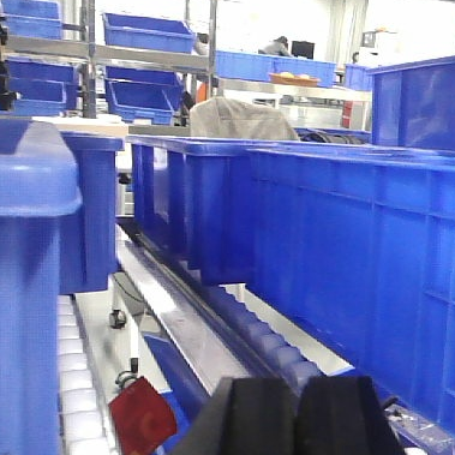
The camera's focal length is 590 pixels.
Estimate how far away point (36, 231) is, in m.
0.190
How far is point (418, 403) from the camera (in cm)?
39.8
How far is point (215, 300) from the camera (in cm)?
66.6
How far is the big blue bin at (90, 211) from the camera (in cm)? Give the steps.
True size ≈ 17.0 cm
Edge pixels: (89, 291), (92, 135)
Size in pixels = sqrt((92 - 89)^2 + (291 - 135)^2) = 156 px
Distance = focal length * true size / size in pixels = 590 * 17.0 / 156 = 64.3 cm
